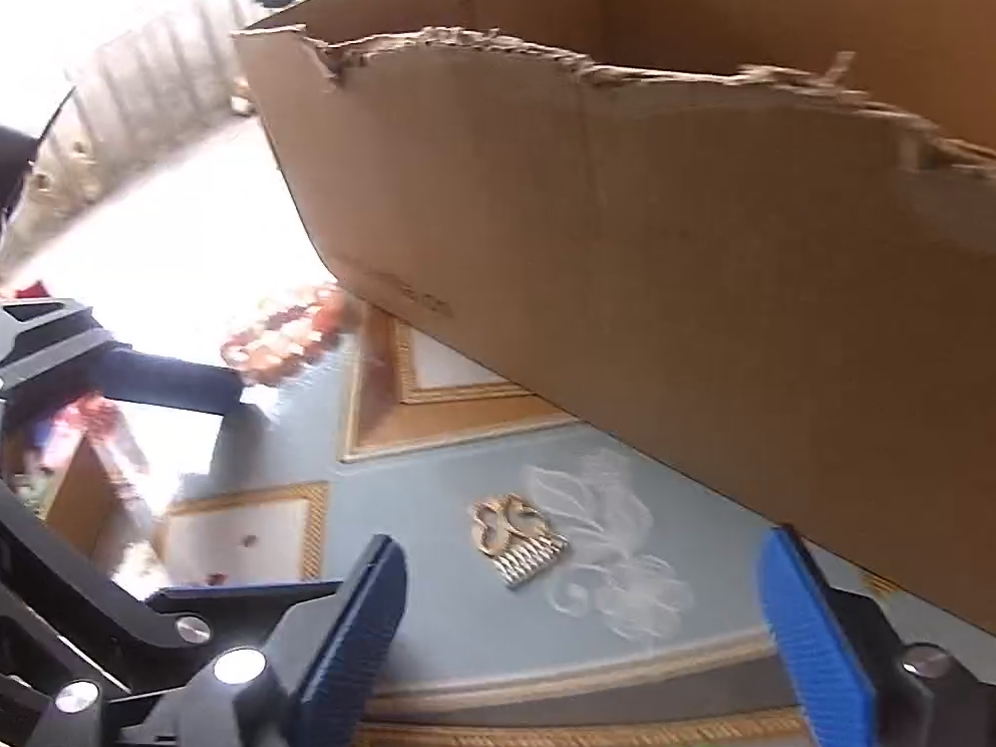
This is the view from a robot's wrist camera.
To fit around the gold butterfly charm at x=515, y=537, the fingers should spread 2 cm.
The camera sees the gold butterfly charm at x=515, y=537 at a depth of 16 cm.
